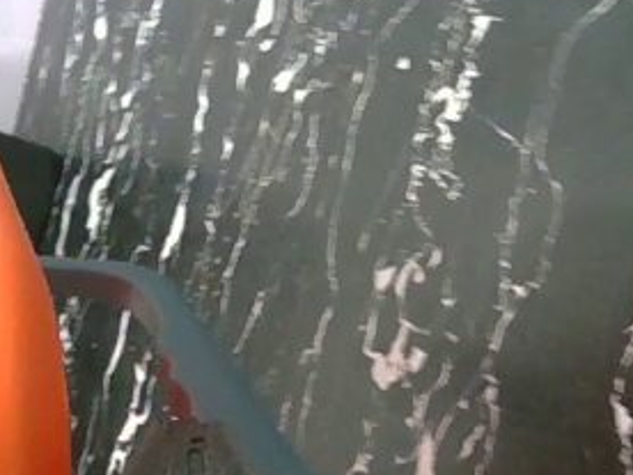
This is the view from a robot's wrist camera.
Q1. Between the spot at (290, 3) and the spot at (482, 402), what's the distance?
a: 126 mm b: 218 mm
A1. b: 218 mm

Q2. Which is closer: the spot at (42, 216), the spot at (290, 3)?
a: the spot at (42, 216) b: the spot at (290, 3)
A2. b: the spot at (290, 3)

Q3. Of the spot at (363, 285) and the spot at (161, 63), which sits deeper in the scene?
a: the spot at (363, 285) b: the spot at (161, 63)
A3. b: the spot at (161, 63)

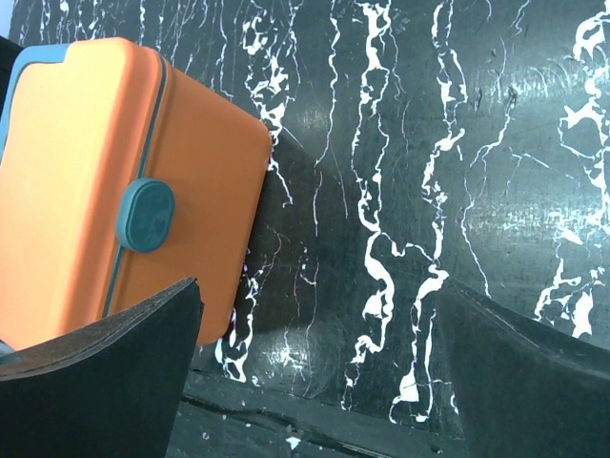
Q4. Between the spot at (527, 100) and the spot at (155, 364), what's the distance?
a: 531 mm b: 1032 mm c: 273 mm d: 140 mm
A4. c: 273 mm

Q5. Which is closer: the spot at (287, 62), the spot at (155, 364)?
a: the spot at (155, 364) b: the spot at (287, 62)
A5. a: the spot at (155, 364)

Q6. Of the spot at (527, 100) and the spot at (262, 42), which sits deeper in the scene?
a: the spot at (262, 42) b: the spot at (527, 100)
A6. a: the spot at (262, 42)

